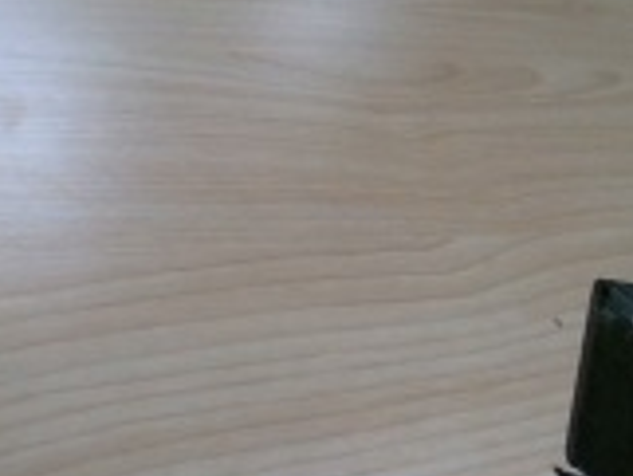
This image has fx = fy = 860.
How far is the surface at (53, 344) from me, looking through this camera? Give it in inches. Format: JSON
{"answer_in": 6.9}
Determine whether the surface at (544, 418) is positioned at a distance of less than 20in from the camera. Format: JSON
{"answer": true}
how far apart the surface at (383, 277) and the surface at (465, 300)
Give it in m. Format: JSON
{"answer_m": 0.024}
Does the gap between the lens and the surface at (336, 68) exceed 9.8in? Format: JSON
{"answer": true}
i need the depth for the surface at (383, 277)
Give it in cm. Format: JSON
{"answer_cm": 23.6}
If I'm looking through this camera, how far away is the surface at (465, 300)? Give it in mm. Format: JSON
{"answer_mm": 242}
